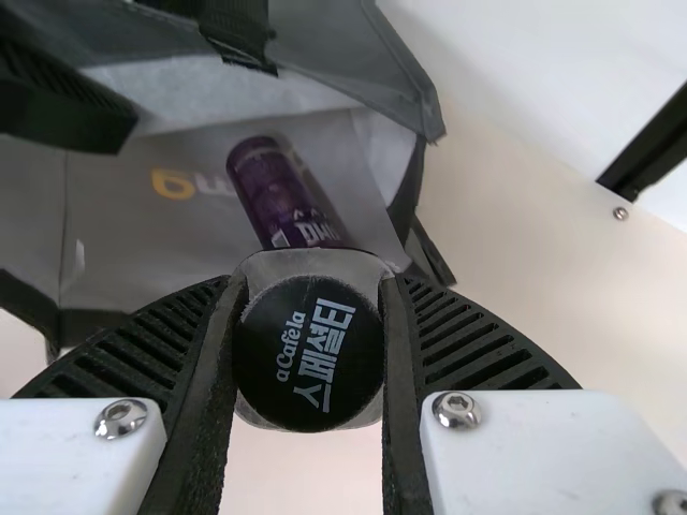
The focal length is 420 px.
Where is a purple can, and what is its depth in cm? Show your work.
Location: (287, 219)
Opposite edges: (251, 221), (304, 186)
Apparent span = sqrt((304 - 251)^2 + (221 - 186)^2) = 64 px
Physical span: about 5.2 cm
Depth = focal length * physical span / apparent span = 420 * 5.2 / 64 = 34.1 cm
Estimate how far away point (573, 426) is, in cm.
6.1
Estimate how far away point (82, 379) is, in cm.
7.4
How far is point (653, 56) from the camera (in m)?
0.30
